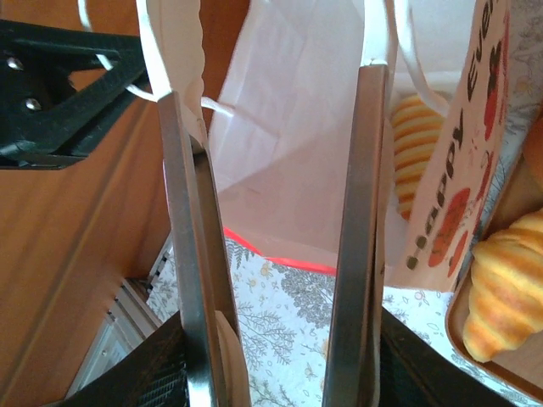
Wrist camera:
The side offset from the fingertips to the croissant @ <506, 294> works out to 18.7 cm to the right.
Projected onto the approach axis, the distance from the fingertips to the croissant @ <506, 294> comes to 13.4 cm.
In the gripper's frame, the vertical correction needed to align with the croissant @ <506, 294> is 11.2 cm down.
